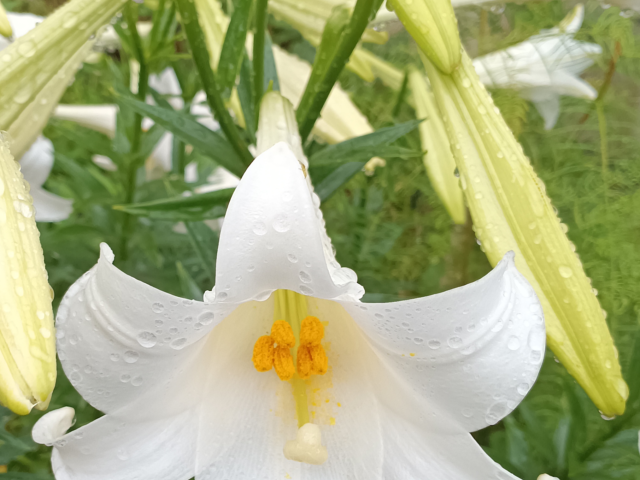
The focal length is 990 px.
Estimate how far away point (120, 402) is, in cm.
28.7
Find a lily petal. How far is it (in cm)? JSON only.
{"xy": [463, 345], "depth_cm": 26.9}
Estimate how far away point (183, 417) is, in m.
0.311
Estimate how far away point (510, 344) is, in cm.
26.0
